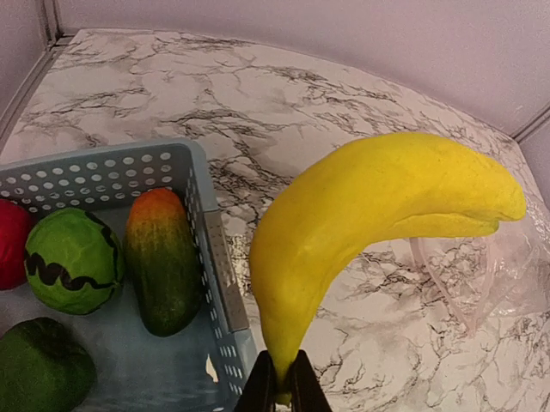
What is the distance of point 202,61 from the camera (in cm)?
37.6

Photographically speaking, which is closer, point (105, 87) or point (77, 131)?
point (77, 131)

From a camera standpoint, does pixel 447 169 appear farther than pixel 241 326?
No

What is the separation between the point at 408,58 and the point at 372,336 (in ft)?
1.676

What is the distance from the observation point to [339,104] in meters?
0.418

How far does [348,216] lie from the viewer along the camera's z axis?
0.232ft

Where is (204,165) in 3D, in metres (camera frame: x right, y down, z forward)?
(-0.054, -0.033, 0.202)

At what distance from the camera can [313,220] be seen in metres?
0.070

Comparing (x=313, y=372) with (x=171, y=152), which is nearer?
(x=313, y=372)

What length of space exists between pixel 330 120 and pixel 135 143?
0.279 metres

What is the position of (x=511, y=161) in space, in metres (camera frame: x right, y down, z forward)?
(0.595, -0.128, 0.576)

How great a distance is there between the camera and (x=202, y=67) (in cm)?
37.0

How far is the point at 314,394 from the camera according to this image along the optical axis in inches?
2.54

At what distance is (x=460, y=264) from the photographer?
0.352 m

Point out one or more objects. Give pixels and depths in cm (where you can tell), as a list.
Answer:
- marble table (257,87): 38.1 cm
- yellow banana (369,206): 7.3 cm
- red fruit (8,245)
- light blue basket (112,168): 19.9 cm

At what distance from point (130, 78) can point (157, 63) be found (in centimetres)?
4.9

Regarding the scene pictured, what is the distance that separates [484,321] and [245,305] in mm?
338

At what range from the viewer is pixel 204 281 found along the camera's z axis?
21.3cm
